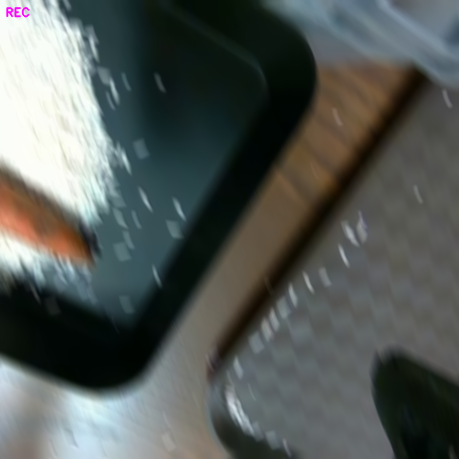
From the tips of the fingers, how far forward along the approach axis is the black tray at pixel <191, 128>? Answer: 0.136 m.
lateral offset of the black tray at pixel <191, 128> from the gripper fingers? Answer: 0.006 m to the right.
